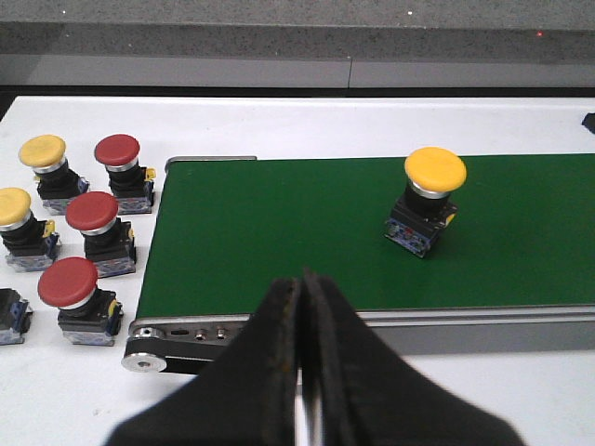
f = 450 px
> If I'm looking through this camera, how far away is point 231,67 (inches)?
around 22 in
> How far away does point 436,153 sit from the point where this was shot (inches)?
around 12 in
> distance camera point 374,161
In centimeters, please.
around 40 cm
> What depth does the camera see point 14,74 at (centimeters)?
around 56 cm
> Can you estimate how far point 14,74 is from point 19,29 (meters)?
around 0.07 m
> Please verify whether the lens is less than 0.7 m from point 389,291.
yes
